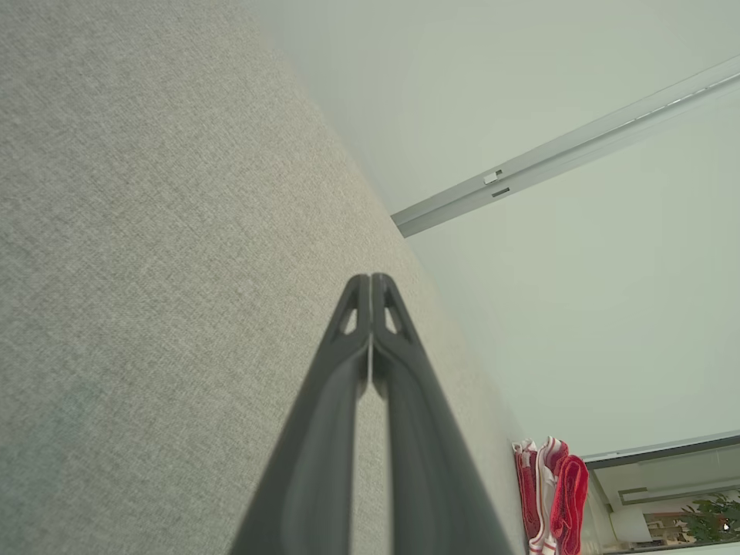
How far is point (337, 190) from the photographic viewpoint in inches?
13.41

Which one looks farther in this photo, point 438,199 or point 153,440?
point 438,199

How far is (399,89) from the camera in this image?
634 mm

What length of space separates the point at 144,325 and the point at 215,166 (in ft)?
0.343

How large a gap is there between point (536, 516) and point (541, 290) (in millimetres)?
473

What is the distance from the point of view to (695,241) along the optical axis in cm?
67.9

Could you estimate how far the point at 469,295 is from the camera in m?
0.889

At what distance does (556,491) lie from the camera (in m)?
0.476

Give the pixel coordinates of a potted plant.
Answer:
(720,519)

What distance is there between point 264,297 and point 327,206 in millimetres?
124

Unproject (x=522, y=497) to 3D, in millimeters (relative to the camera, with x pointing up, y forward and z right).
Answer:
(-295, 509, 204)

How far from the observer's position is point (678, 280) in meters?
0.732

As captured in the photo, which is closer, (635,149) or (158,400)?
(158,400)

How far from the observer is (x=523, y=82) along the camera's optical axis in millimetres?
593

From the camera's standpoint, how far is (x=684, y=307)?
766 mm

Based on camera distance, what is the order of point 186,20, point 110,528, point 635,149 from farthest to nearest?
point 635,149, point 186,20, point 110,528

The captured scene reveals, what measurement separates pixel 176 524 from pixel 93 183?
142 millimetres

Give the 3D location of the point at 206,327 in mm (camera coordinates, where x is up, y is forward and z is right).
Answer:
(-24, 177, -78)
